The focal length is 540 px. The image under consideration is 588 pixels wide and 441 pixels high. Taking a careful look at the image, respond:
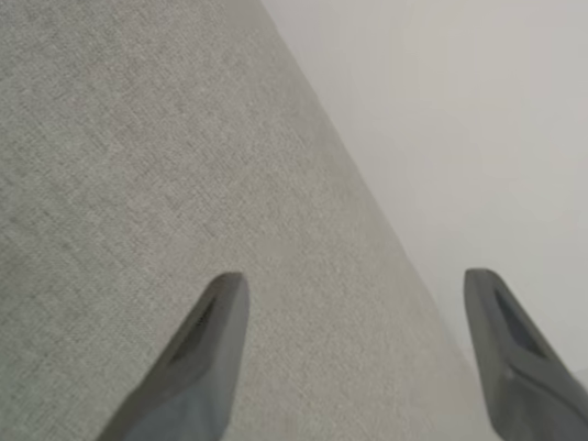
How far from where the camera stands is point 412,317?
36.0 cm

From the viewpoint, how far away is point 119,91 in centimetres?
21.3

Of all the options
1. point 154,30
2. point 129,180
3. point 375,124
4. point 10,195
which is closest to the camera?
point 10,195

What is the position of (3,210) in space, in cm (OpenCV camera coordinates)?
(-8.3, -0.3, 16.6)

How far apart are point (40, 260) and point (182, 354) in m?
0.10

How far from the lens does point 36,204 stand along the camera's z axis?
174mm

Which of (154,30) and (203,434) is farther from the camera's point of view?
(154,30)

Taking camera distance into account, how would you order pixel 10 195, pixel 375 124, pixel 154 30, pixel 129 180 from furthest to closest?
pixel 375 124 > pixel 154 30 > pixel 129 180 > pixel 10 195

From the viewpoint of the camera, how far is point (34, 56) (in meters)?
0.19

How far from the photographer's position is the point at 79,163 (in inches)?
7.45

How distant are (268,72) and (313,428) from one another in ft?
0.64

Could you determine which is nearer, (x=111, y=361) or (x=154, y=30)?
(x=111, y=361)

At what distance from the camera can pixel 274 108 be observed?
304 mm

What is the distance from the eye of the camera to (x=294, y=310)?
0.25 m

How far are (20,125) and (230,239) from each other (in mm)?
90

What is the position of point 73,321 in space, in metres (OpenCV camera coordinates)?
(-0.066, 0.030, 0.172)

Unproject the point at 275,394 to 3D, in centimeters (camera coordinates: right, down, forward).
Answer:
(-0.7, 7.2, 22.9)

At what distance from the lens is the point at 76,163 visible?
0.19 meters

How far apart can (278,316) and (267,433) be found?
0.05m

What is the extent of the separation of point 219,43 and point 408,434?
23.7 cm

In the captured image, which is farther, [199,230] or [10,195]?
[199,230]

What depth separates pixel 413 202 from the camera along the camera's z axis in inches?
22.65

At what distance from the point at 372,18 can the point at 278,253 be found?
0.916 ft
